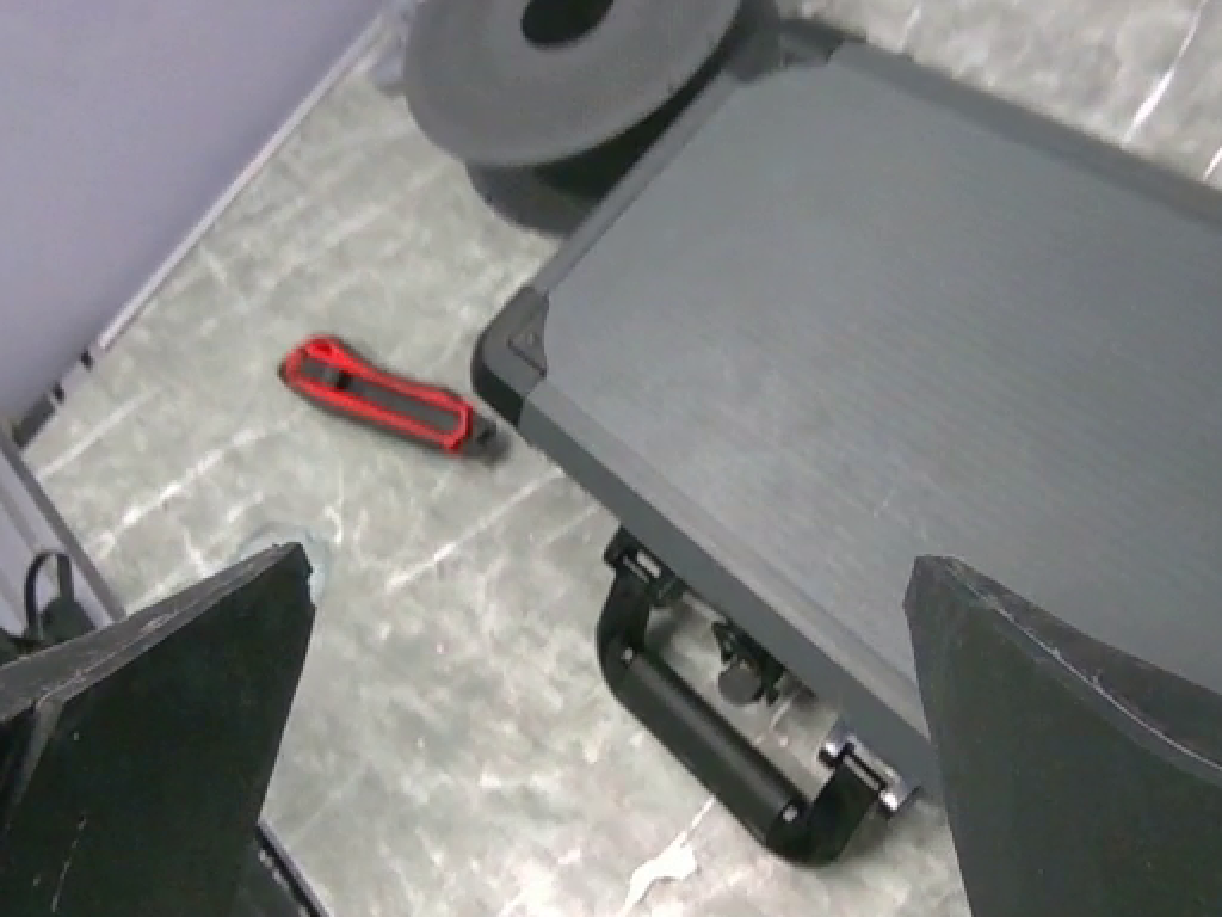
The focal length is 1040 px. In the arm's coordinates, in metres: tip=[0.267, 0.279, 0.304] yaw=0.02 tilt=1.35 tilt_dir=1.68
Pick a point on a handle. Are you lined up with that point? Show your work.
Handle: pixel (368, 395)
Spot straight below the gripper: (908, 800)
Gap right in the picture ≈ -0.267 m
Gap up in the picture ≈ 0.226 m
Picture right, in the arm's axes = (cos(yaw), sin(yaw)) = (cos(0.02), sin(0.02)) = (1.000, 0.020)
Picture up, in the arm's axes = (-sin(yaw), cos(yaw)) = (-0.020, 1.000)
Move = gap right * picture right + gap up * picture up = -0.267 * (1.000, 0.020) + 0.226 * (-0.020, 1.000) = (-0.272, 0.221) m
Target = tip + move = (0.267, 0.279) + (-0.272, 0.221) = (-0.005, 0.500) m
Length of the move = sqrt((-0.272)^2 + 0.221^2) = 0.350 m
Lined up (within 0.02 m)? 0.350 >= 0.02, so no
